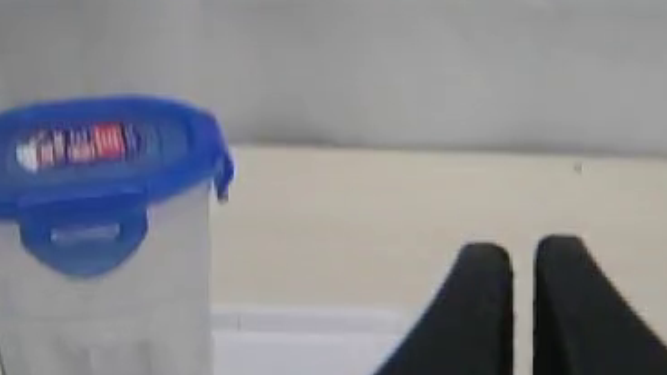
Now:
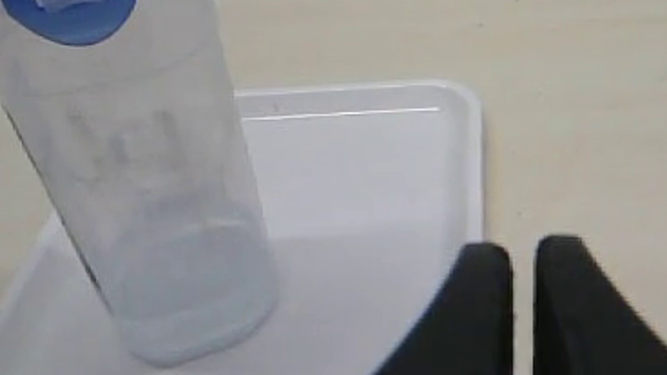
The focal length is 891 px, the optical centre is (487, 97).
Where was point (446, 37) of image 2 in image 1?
[415, 268]
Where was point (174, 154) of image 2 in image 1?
out of view
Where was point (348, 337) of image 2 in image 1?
out of view
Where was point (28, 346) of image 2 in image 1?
out of view
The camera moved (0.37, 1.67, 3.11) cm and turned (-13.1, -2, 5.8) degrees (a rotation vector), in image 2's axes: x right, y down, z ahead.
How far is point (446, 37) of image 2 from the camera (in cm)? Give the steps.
In image 1: (415, 268)
Lens distortion: small
Without the rotation = (415, 268) rotated by (13.1, 2, -5.8) degrees = (454, 67)
Shift in y = 67 - 37 = 30 px
Pixels from centre = 67 - 97 = -30 px
Depth = (focal length · move down - pixels from centre · move ahead) / shift = (891 · 1.67 - (-30) · 3.11) / 30 = (1487.97 - (-93.3)) / 30 = 1581.27 / 30 = 52.7 cm
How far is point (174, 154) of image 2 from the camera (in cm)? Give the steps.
In image 1: out of view, so can't triangulate
Depth by eye ≈ 28.7 cm
